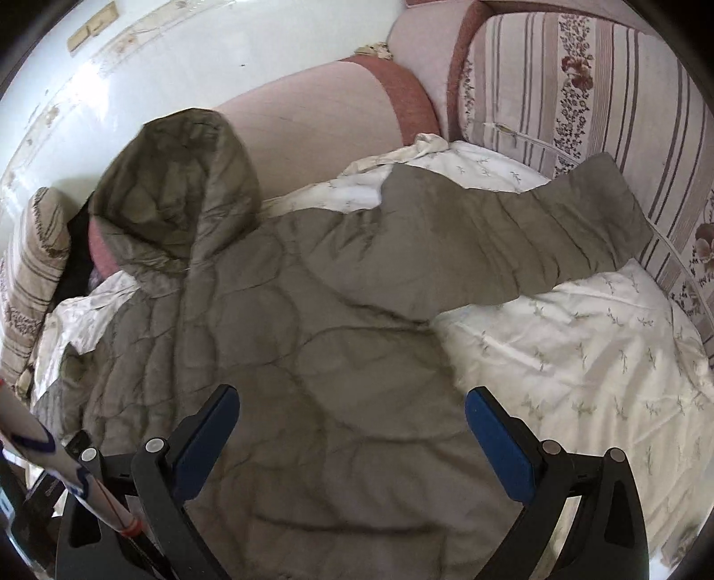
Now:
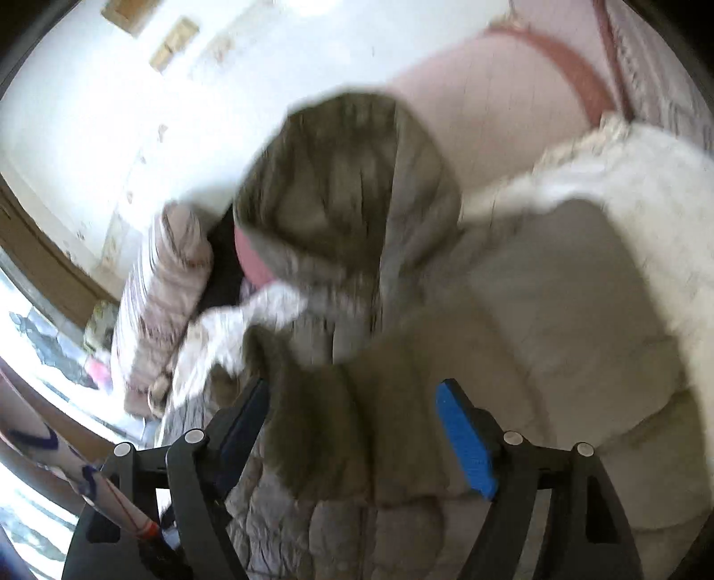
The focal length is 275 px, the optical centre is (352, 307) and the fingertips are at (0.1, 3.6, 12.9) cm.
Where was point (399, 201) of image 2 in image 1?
[210, 202]
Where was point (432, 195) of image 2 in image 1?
[235, 197]
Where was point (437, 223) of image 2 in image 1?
[237, 219]
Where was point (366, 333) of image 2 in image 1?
[177, 307]
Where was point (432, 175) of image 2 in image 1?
[236, 183]
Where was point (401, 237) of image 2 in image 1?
[209, 229]
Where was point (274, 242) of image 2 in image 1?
[117, 233]
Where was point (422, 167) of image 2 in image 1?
[230, 176]
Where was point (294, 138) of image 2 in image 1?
[143, 147]
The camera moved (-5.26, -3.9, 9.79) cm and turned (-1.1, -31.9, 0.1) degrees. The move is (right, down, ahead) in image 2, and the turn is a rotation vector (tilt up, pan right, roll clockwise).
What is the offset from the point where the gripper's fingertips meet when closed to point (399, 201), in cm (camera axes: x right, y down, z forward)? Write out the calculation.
In image 1: (210, 202)
Lens distortion: too large to triangulate
Depth by eye ≈ 30.0 cm
Right of the camera ≈ 5.5 cm
Down from the camera ≈ -12.3 cm
From the fingertips = (right, down, depth) - fingertips = (5.5, -12.3, 30.0) - (0.1, 3.6, 12.9) = (5.4, -15.9, 17.1) cm
Between the fingers? no
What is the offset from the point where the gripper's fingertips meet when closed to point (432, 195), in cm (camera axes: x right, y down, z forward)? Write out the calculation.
In image 1: (235, 197)
Lens distortion: too large to triangulate
Depth by eye ≈ 28.8 cm
Right of the camera ≈ 9.2 cm
Down from the camera ≈ -12.9 cm
From the fingertips = (right, down, depth) - fingertips = (9.2, -12.9, 28.8) - (0.1, 3.6, 12.9) = (9.1, -16.5, 15.9) cm
Between the fingers? no
